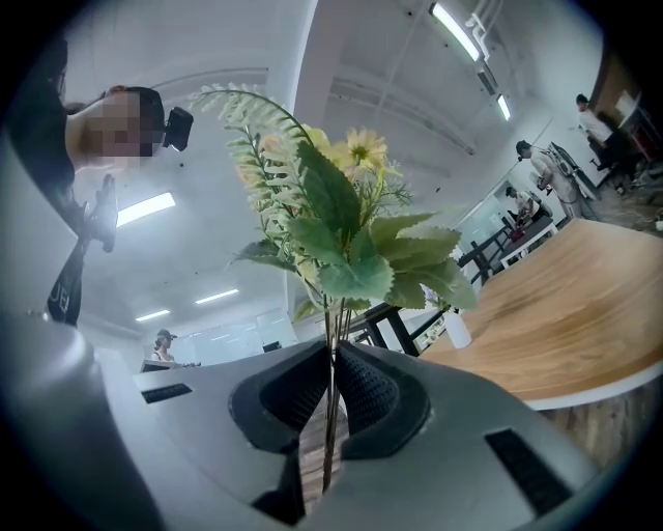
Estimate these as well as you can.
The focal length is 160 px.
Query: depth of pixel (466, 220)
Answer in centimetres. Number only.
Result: 461.9
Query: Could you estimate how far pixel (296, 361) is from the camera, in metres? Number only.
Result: 0.078
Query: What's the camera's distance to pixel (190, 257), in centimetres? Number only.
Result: 303.1
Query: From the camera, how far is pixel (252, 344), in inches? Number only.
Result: 170.0
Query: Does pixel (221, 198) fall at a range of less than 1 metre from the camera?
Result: Nope.
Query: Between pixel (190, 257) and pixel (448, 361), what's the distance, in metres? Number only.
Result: 4.669
